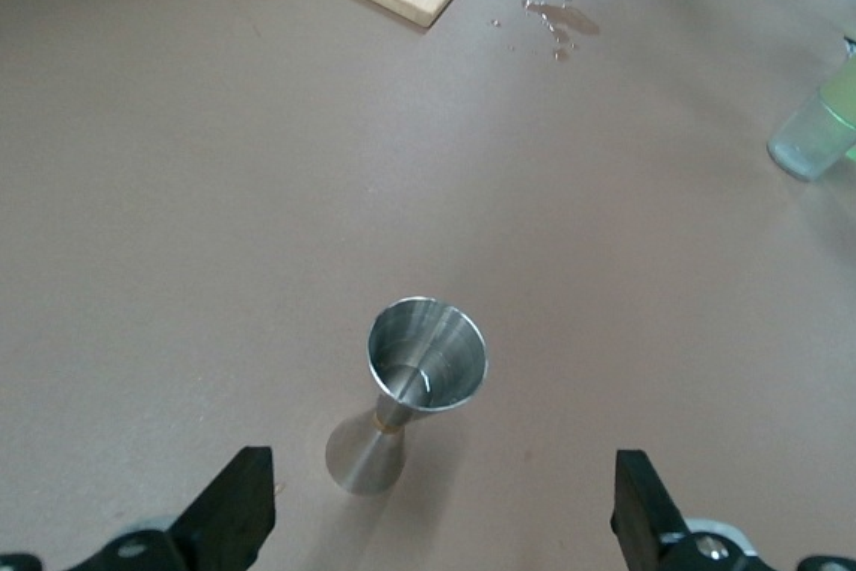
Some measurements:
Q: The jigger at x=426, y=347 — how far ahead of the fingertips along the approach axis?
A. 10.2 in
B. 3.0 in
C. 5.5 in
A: B
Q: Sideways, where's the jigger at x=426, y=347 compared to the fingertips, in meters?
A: left: 0.014 m
